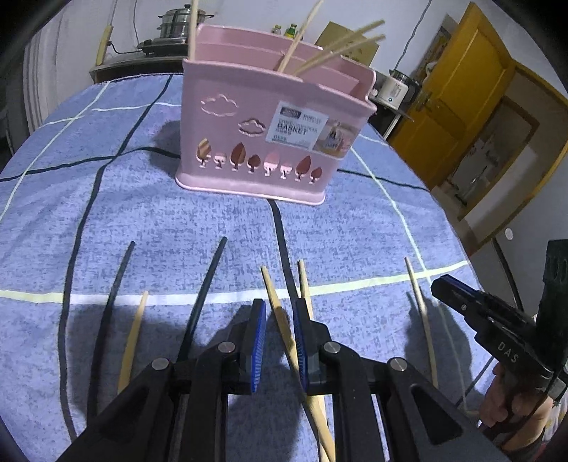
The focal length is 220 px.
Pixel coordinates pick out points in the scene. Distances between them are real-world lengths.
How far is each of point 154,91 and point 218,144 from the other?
30.7cm

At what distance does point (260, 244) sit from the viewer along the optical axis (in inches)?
6.42

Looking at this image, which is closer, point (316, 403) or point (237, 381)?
point (237, 381)

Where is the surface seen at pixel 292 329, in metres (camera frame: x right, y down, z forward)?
(0.007, 0.053, 0.134)

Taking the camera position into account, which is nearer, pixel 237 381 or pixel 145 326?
pixel 237 381

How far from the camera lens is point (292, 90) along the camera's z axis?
0.12 metres

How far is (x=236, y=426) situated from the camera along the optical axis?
9.1 cm

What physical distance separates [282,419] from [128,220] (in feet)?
0.57

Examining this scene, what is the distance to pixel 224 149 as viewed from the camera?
0.15 metres

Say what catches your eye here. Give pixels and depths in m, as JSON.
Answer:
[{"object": "bamboo chopstick", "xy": [280, 320], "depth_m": 0.136}, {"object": "pink utensil basket", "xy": [263, 135], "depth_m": 0.147}]

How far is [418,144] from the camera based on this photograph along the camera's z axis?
4.078ft

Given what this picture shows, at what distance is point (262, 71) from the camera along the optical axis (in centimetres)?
10.3

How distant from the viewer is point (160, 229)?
143 mm

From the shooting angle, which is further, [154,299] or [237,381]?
[154,299]

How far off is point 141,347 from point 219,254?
83 mm

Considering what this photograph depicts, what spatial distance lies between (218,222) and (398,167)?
36.2 cm

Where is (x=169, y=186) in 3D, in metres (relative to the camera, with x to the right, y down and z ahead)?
(-0.096, -0.053, 0.164)

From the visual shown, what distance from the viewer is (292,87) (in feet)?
0.37
